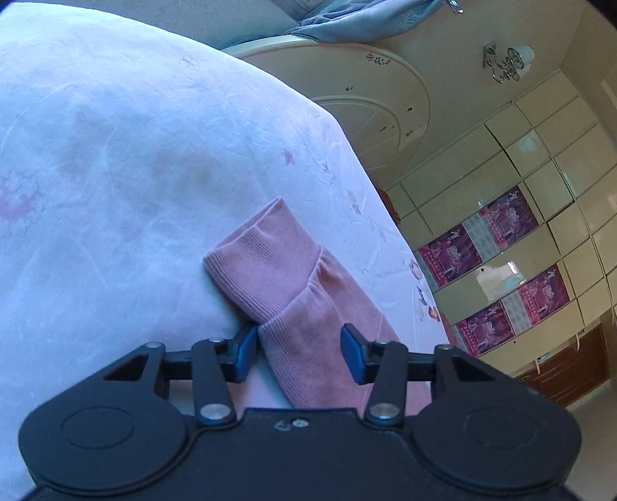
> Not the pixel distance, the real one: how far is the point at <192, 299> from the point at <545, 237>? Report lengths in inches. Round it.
101 inches
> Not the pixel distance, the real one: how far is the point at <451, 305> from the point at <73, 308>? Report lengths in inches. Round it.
99 inches
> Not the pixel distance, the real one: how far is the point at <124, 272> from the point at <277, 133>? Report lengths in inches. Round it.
8 inches
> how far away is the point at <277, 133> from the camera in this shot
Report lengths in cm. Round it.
25 centimetres
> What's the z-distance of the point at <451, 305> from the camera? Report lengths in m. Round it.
2.17 metres
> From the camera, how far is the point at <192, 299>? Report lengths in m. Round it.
0.13 metres
